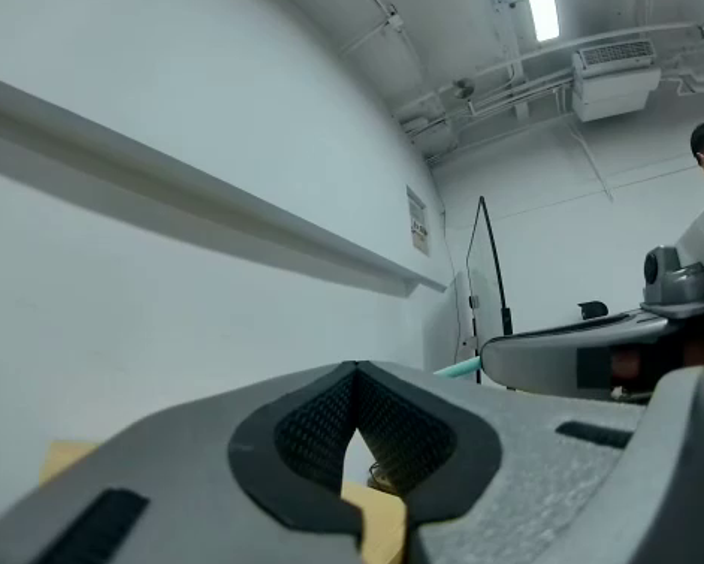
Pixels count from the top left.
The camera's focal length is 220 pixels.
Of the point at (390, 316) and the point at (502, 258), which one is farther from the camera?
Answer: point at (502, 258)
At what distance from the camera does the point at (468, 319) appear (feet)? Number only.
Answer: 7
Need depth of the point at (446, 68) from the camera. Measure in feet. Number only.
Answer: 5
